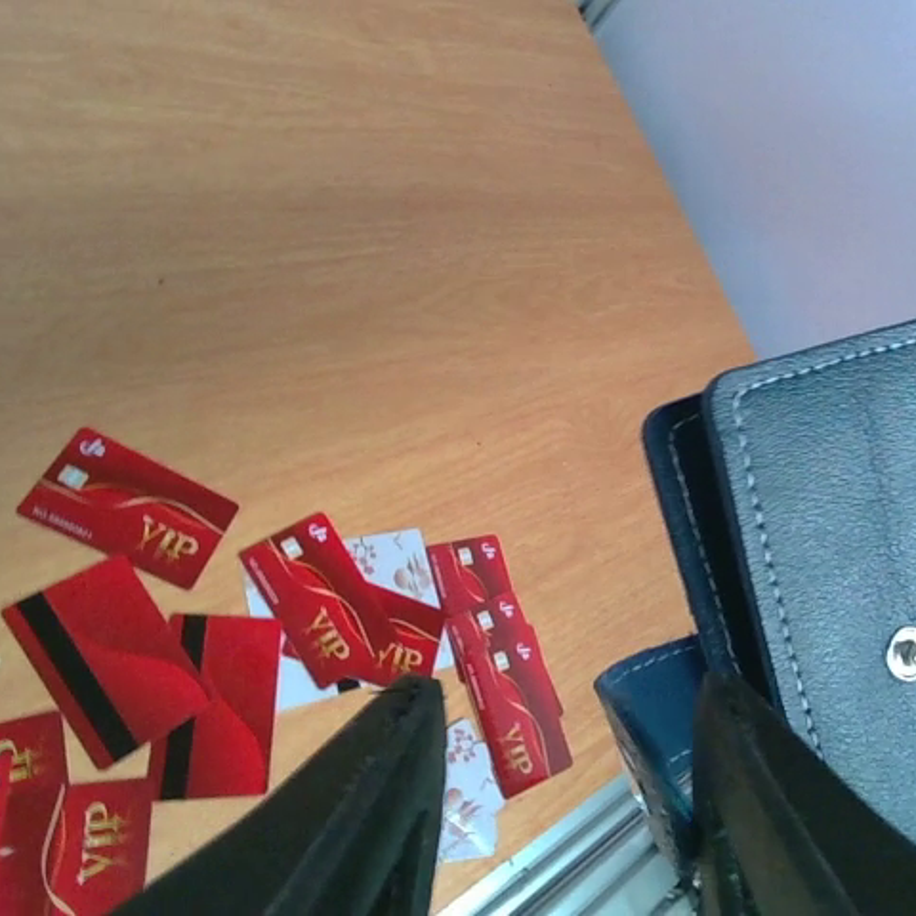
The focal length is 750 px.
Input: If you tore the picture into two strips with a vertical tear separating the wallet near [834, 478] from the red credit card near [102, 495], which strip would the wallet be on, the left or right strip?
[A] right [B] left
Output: [A] right
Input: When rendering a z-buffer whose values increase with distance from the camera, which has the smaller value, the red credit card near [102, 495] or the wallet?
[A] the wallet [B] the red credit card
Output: [A] the wallet
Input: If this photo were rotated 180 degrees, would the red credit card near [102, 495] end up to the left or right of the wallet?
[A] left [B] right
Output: [B] right
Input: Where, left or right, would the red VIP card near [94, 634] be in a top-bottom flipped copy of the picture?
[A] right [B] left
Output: [B] left
